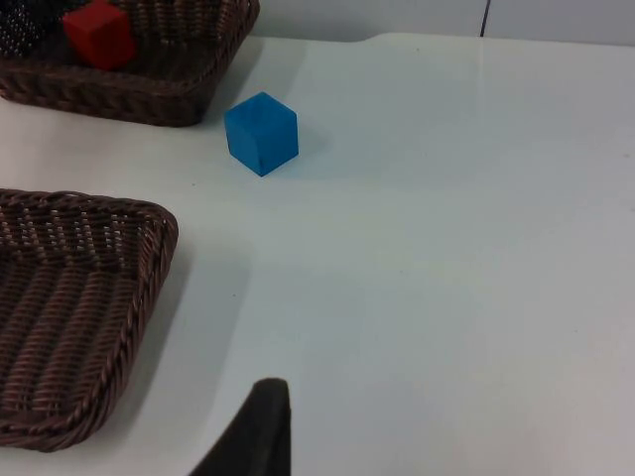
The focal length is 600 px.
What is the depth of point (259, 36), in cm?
76.3
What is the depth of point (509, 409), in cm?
41.4
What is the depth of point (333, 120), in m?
0.627
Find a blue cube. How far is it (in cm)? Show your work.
Position in the image: (261, 133)
Edge pixels: (243, 101), (282, 164)
Apparent size = √((282 - 243)² + (164 - 101)²) = 74 px
Real size ≈ 6.8 cm
Distance = focal length × real size / apparent size = 600 × 6.8 / 74 = 55.1 cm
